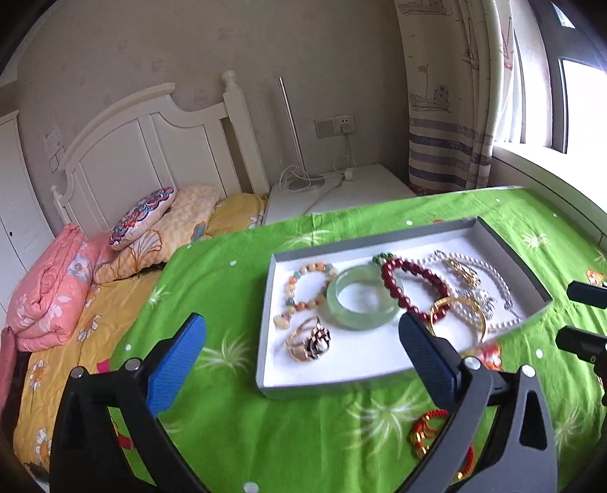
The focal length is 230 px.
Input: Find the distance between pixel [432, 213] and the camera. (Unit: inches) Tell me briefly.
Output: Looking through the camera, pixel [432, 213] is about 13.4 inches away.
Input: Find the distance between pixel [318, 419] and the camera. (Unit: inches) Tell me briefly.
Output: Looking through the camera, pixel [318, 419] is about 5.8 inches away.
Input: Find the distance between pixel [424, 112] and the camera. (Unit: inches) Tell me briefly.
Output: Looking through the camera, pixel [424, 112] is about 23.7 inches away.
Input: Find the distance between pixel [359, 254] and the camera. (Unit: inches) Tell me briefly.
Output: Looking through the camera, pixel [359, 254] is about 11.2 inches away.
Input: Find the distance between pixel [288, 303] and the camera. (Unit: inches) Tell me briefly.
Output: Looking through the camera, pixel [288, 303] is about 9.6 inches away.
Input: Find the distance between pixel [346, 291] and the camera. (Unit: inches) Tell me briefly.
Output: Looking through the camera, pixel [346, 291] is about 9.8 inches away.
